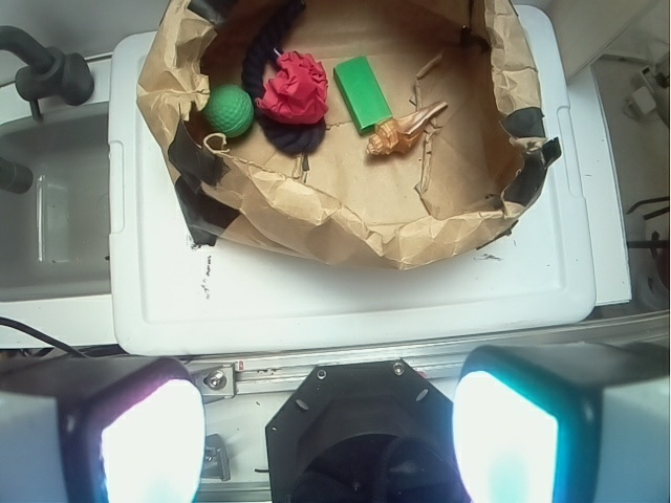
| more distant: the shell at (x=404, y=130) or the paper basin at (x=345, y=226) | shell |
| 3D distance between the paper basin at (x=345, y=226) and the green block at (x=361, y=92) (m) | 0.162 |
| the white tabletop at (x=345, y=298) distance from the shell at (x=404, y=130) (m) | 0.143 |
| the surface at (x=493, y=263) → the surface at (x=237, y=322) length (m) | 0.220 |
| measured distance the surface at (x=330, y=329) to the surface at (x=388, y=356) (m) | 0.053 |
